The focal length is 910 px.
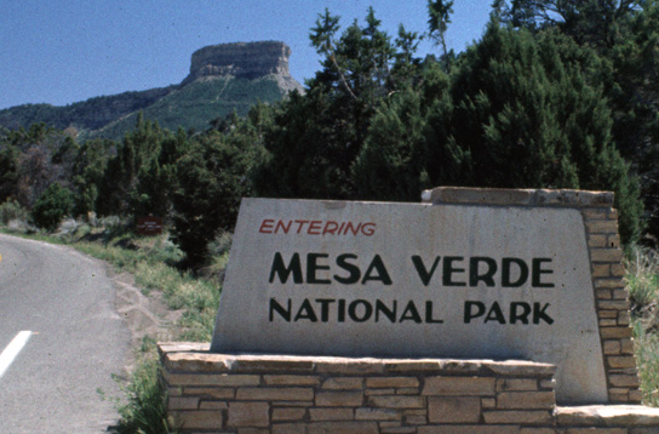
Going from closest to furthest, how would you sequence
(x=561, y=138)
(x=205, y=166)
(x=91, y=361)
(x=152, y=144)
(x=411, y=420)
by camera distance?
(x=411, y=420)
(x=91, y=361)
(x=561, y=138)
(x=205, y=166)
(x=152, y=144)

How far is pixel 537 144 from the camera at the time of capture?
54.8 ft

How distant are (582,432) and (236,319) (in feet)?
7.89

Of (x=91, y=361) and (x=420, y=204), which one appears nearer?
(x=420, y=204)

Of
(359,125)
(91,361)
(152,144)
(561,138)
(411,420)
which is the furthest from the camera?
(152,144)

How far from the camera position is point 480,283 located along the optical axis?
6240 millimetres

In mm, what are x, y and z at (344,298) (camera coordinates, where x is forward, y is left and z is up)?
(6224, -114, -555)

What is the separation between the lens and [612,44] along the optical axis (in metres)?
36.8

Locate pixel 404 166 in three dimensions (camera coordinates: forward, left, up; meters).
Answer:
(20.67, -1.72, 1.14)

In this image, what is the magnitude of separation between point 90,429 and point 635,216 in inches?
502

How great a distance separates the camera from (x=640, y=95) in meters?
27.9

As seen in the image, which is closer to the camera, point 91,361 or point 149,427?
point 149,427

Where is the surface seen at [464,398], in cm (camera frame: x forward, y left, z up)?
(569, -86, -115)

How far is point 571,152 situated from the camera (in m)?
17.1

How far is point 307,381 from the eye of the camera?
5727 mm

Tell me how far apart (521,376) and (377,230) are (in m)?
1.43

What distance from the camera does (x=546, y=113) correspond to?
54.8ft

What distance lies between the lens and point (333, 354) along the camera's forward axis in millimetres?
6132

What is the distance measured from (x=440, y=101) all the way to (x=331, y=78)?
31.4 ft

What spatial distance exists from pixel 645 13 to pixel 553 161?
1728cm

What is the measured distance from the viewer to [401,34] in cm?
2838

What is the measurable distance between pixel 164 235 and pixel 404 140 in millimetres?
30112

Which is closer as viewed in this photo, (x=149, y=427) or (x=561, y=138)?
(x=149, y=427)
